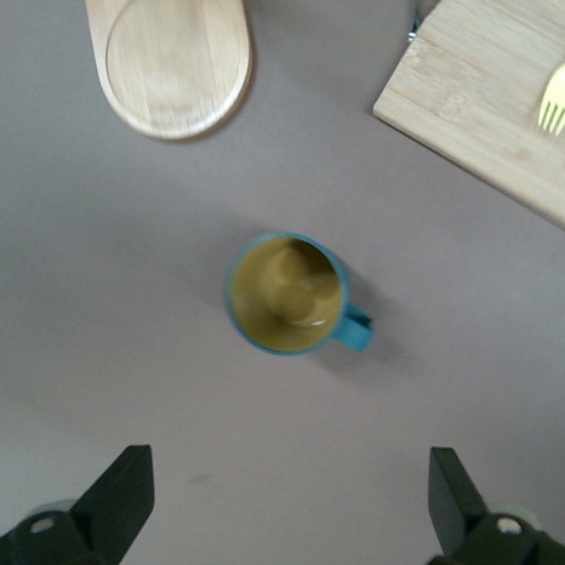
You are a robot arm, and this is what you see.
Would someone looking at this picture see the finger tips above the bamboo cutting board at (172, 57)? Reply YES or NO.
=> NO
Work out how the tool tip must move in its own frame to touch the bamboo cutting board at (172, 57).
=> left 11.6 cm, up 24.4 cm and forward 25.6 cm
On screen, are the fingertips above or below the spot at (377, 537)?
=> above
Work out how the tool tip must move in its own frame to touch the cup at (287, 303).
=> left 1.8 cm, up 3.4 cm and forward 25.0 cm
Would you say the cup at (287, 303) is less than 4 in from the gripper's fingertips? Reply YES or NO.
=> NO
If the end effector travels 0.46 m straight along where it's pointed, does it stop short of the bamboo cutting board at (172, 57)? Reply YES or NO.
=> NO
